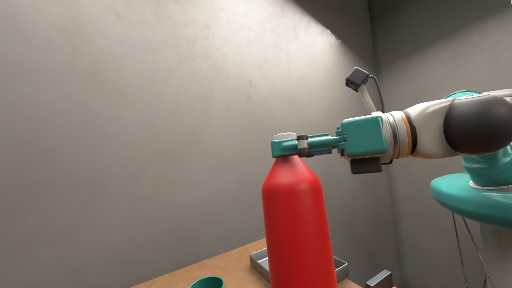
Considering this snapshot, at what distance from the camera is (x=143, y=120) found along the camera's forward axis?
783mm

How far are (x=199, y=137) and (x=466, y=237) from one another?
163.4cm

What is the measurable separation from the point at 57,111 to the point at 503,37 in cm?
197.0

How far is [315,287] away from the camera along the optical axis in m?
0.251

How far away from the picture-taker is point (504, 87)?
1.051 meters

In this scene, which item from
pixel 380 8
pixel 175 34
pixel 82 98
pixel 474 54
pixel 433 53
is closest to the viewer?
pixel 82 98

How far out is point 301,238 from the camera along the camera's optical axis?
26.0cm

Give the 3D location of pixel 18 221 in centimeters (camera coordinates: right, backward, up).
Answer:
(-69.4, -60.4, -22.6)

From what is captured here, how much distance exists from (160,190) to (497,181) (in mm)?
1104

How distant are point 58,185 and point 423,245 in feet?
6.602

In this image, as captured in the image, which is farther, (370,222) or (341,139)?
(370,222)

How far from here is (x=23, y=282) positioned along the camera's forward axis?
59.9cm

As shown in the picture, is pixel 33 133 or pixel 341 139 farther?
pixel 33 133

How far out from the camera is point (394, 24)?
4.782 ft

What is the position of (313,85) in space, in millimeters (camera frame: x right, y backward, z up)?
(346, -1244, 352)

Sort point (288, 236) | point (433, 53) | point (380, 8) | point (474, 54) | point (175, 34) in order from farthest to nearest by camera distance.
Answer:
point (380, 8) → point (433, 53) → point (474, 54) → point (175, 34) → point (288, 236)

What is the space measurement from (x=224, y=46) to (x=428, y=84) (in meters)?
1.299

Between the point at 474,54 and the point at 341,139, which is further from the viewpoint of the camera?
the point at 474,54

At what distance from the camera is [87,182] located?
0.688 m

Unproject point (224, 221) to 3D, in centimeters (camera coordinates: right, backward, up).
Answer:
(-13.8, -90.8, -34.0)

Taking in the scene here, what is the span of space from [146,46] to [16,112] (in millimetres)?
449

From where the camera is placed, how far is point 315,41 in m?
1.283

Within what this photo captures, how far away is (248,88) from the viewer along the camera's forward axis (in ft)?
3.347
